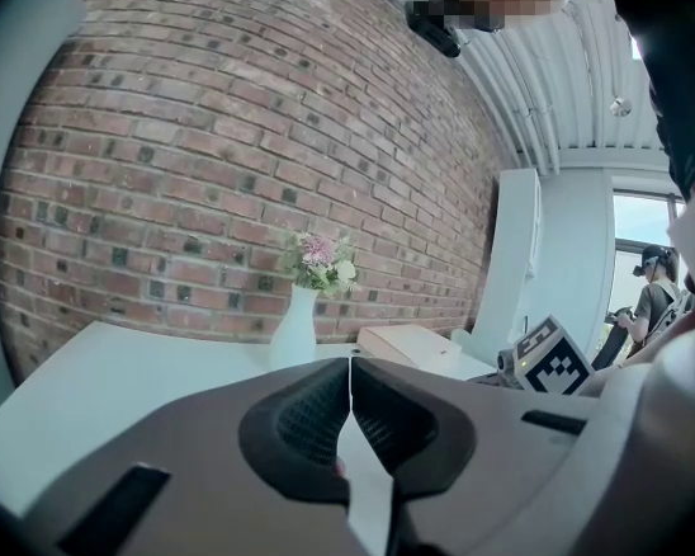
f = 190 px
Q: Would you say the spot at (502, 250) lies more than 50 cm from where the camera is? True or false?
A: True.
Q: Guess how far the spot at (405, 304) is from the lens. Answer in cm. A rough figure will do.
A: 81 cm.
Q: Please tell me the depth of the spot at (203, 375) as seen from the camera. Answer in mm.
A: 315 mm.
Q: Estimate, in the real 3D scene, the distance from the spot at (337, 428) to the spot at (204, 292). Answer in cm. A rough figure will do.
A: 47 cm.
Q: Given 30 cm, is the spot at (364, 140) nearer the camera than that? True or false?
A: False.
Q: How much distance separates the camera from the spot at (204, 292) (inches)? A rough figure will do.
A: 16 in.
